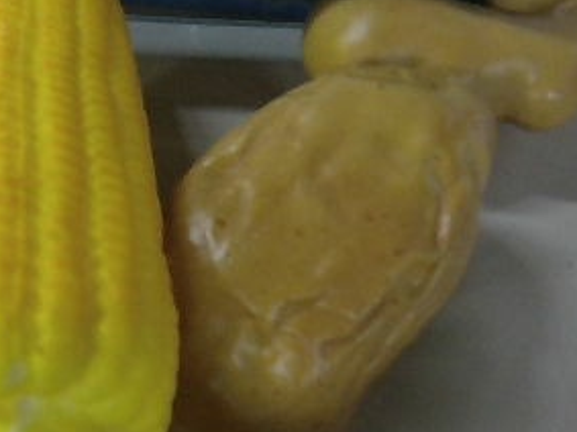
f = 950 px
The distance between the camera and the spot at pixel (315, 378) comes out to 17.0 cm.
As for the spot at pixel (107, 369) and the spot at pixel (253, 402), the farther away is the spot at pixel (253, 402).
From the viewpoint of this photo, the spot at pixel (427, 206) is 18.3 cm away.
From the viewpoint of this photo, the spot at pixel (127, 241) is 15.6 cm away.
